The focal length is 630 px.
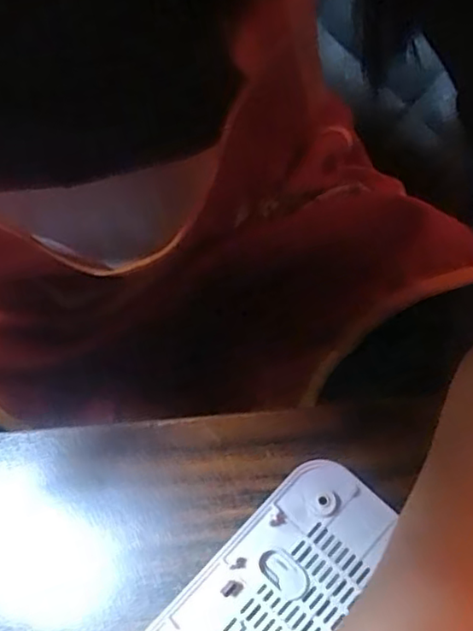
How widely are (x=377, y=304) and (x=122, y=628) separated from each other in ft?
0.72

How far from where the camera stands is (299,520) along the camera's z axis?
0.21 meters

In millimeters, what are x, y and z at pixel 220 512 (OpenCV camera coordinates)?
(-5, 68, 214)

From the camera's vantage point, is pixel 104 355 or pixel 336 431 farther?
pixel 104 355

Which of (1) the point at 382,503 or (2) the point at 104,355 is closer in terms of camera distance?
(1) the point at 382,503

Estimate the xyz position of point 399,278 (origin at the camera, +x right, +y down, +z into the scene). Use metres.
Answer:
(0.092, -0.021, 0.351)

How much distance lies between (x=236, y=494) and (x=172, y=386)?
7.92 inches

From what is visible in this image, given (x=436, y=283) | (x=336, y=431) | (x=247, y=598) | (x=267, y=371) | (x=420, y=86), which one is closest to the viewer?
(x=247, y=598)

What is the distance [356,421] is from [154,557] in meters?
0.08

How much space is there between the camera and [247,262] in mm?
399

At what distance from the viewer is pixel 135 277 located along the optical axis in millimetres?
419

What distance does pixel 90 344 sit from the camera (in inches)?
16.56

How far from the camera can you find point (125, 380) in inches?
16.44

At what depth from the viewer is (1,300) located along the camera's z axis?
420mm

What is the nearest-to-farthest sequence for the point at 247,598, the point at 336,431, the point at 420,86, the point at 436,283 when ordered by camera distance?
the point at 247,598 < the point at 336,431 < the point at 436,283 < the point at 420,86

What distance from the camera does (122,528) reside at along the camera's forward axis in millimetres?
217

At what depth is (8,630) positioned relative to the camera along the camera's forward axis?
0.673ft

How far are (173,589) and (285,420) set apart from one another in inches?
2.69

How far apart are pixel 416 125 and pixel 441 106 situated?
0.03 metres

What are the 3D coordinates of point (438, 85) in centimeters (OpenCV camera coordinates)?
(17.7, -20.0, 55.4)

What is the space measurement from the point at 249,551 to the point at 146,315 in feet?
0.78

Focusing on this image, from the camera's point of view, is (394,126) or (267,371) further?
(394,126)

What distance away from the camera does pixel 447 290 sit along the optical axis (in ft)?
1.06
